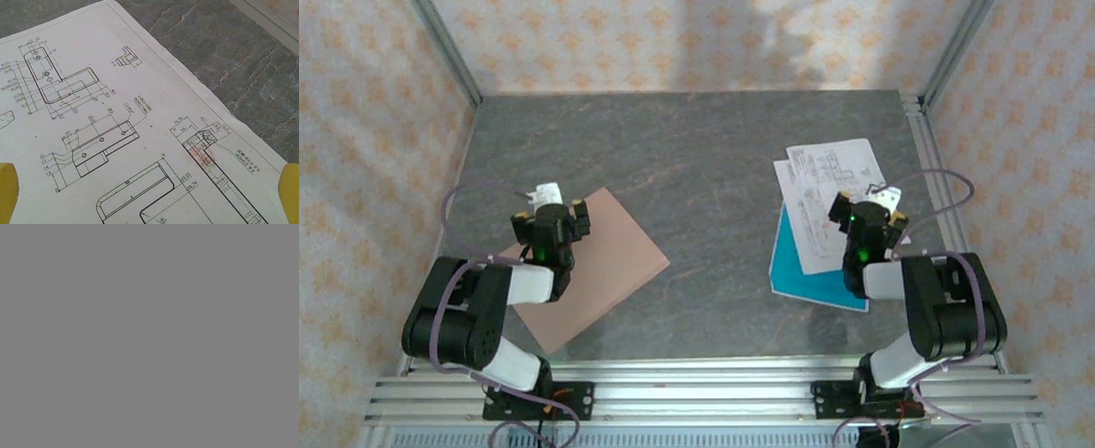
**Please say if the printed pages @ column 85, row 121 is on the left or right of the tool.**
left

**Robot, how far forward along the gripper's pointing direction is the printed pages @ column 85, row 121 from your fingertips?**
roughly 9.4 cm

